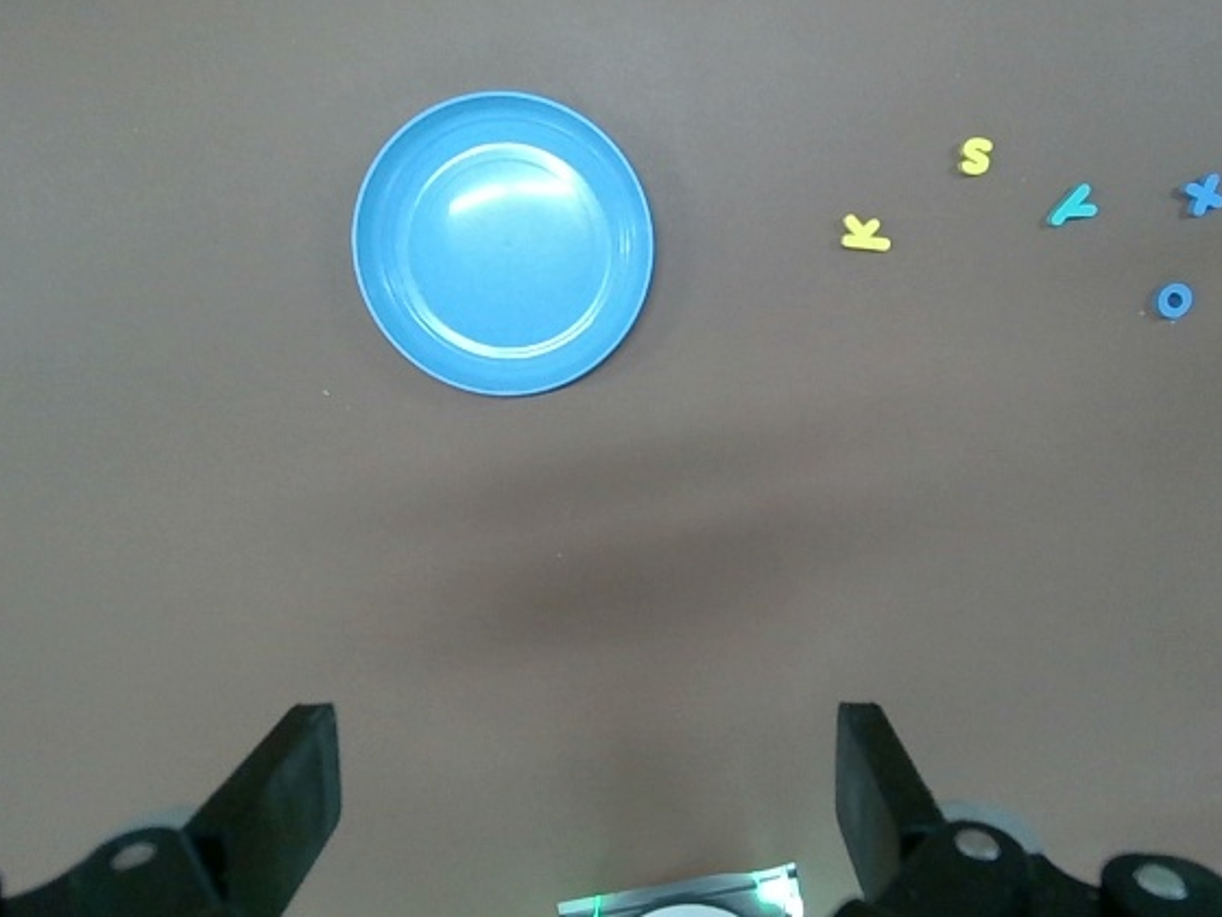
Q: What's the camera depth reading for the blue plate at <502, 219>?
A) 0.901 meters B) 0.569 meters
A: B
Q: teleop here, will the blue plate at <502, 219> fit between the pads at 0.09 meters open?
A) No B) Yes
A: A
